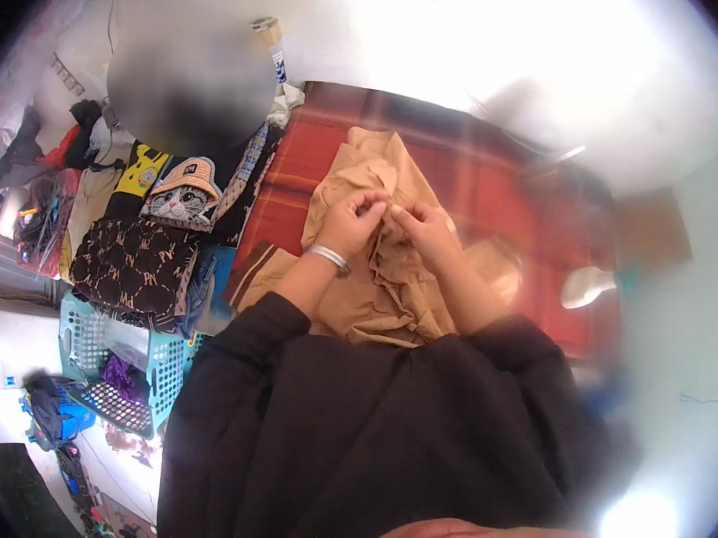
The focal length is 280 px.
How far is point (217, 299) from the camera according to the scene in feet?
1.652

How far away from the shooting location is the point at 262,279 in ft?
1.632

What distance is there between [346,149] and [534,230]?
478 mm

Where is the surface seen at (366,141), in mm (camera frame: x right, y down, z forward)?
(15, -298, 595)

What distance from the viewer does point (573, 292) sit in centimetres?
48.7

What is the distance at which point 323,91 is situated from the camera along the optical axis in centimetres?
62.8

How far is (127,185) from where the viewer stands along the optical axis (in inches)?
18.42

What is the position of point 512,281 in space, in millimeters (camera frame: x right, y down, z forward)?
(314, 24, 505)

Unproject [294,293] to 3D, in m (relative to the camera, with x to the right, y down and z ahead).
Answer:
(-0.084, 0.032, 0.355)

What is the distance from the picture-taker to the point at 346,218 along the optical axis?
0.365 m

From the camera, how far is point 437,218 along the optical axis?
39.0 cm

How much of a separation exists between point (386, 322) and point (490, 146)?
56.1 centimetres

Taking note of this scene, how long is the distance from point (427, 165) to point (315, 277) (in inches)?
16.41

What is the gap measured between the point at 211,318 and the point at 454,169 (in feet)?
2.067

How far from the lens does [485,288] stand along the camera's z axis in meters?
0.372

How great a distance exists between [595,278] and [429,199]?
1.368ft

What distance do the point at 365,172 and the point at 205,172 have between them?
0.312 meters

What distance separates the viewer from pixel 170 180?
1.474ft
